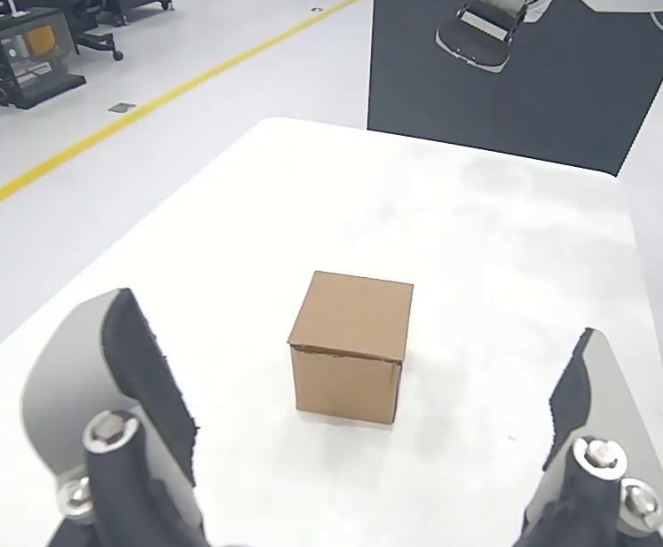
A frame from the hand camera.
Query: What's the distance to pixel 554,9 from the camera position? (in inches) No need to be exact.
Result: 38
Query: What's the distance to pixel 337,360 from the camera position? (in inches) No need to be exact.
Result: 12
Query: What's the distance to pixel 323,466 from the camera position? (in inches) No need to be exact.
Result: 12
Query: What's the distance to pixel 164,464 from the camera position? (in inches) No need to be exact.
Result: 3
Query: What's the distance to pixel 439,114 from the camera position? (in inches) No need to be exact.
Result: 48
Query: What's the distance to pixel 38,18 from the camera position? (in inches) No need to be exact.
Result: 98
